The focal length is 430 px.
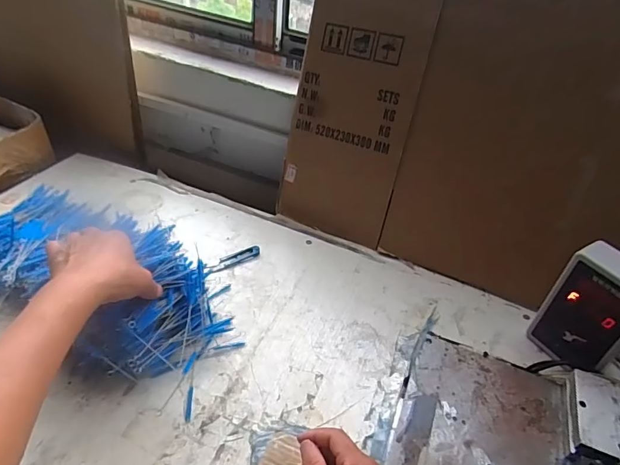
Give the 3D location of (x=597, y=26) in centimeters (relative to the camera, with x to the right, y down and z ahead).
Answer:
(42.6, -30.6, 61.8)

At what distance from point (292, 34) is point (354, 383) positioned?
68.9 centimetres

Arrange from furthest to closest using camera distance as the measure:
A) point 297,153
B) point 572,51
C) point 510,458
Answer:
point 297,153 → point 572,51 → point 510,458

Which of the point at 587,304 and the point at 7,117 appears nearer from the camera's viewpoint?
the point at 587,304

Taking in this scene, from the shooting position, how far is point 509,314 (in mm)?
704

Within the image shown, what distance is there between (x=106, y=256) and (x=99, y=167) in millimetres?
548

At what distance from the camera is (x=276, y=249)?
0.780 m

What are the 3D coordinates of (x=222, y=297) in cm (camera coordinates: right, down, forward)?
(-13.7, 10.2, 67.5)

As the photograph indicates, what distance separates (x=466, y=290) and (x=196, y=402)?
472mm

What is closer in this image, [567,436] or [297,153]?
[567,436]

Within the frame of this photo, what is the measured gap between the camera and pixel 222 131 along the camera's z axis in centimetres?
94.4

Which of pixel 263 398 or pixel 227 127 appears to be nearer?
pixel 263 398

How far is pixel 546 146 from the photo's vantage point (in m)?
0.674

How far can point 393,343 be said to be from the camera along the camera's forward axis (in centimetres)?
64.0

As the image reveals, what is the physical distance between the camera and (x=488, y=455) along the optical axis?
1.674 ft

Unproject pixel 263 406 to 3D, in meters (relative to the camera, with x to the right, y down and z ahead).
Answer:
(-0.058, 0.221, 0.547)

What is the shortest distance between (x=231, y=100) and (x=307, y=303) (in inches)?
18.23

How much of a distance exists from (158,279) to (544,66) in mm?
675

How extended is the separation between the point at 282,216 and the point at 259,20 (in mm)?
385

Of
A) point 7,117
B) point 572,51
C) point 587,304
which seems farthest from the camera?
point 7,117

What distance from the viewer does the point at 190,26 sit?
919mm

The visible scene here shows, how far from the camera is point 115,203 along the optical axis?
2.701ft

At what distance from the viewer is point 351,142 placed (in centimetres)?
77.6
